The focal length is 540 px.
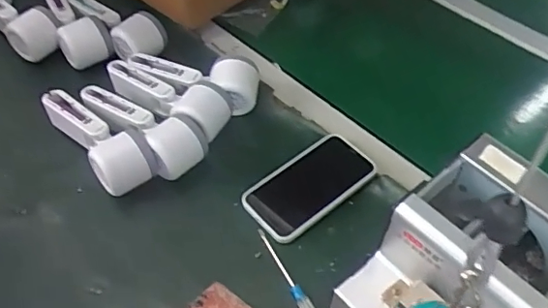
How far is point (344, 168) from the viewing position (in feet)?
1.97

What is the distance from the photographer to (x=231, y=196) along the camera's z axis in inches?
22.95

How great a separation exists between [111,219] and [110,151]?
0.07 meters

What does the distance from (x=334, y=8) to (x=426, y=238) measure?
0.54 metres

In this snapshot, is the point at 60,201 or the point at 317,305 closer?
the point at 317,305

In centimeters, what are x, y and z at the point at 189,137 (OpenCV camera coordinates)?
(-9.1, -1.8, 57.6)

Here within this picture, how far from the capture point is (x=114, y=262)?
21.61 inches

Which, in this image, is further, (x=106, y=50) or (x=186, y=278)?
(x=106, y=50)

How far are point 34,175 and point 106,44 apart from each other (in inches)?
7.72

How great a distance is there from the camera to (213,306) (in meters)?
0.47

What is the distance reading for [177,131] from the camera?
579mm

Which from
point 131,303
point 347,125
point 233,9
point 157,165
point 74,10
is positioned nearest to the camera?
point 131,303

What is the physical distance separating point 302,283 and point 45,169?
318 mm

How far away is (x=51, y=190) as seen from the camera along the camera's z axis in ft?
1.96

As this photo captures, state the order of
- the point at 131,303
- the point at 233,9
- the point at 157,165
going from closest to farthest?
the point at 131,303 < the point at 157,165 < the point at 233,9

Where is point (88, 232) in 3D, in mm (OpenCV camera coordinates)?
(-196, 83, 570)

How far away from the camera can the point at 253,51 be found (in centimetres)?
74.2

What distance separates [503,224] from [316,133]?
455 millimetres

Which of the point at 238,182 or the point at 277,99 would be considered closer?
the point at 238,182

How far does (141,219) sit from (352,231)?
0.23m

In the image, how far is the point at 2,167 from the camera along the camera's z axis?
612mm

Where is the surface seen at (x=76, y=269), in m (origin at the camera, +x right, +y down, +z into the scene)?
(-0.199, 0.116, 0.542)

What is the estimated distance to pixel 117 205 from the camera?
0.58 m
